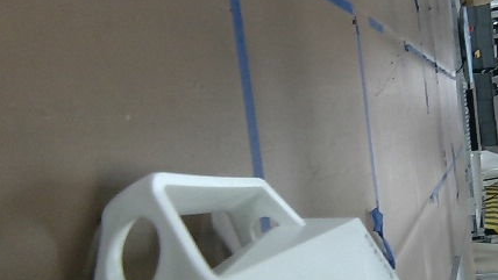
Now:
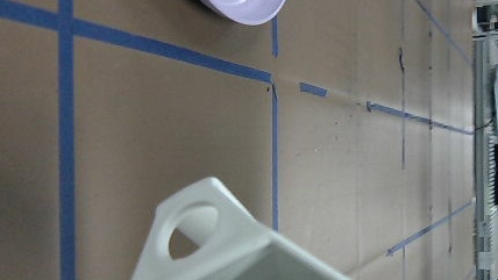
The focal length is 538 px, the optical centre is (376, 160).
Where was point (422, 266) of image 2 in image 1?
[447, 212]
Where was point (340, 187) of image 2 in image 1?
[400, 131]
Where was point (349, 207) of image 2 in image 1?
[407, 152]
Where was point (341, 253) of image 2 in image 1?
[408, 200]
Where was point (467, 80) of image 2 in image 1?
[447, 24]
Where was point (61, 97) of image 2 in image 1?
[233, 17]
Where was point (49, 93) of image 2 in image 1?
[225, 12]
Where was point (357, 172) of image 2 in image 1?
[407, 115]
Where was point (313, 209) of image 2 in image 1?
[390, 154]
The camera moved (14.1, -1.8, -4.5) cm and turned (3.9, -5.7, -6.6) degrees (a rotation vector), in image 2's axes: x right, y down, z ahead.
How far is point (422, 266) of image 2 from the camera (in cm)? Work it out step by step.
Match in image 1: (447, 212)
Lens distortion: small
Without the rotation = (447, 212) rotated by (-3.9, 5.7, 6.6) degrees = (494, 262)
Parallax in x = 494 - 422 = 72 px
Pixels from centre = 494 - 376 = 118 px
Depth = (focal length * move right - pixels from centre * move ahead) / parallax = (538 * 14.1 - 118 * (-4.5)) / 72 = (7585.8 - (-531)) / 72 = 8116.8 / 72 = 112.7 cm
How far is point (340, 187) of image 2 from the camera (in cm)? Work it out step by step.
Match in image 1: (400, 131)
Lens distortion: small
Without the rotation = (400, 131) rotated by (-3.9, 5.7, 6.6) degrees = (455, 174)
Parallax in x = 455 - 340 = 115 px
Pixels from centre = 455 - 376 = 79 px
Depth = (focal length * move right - pixels from centre * move ahead) / parallax = (538 * 14.1 - 79 * (-4.5)) / 115 = (7585.8 - (-355.5)) / 115 = 7941.3 / 115 = 69.1 cm
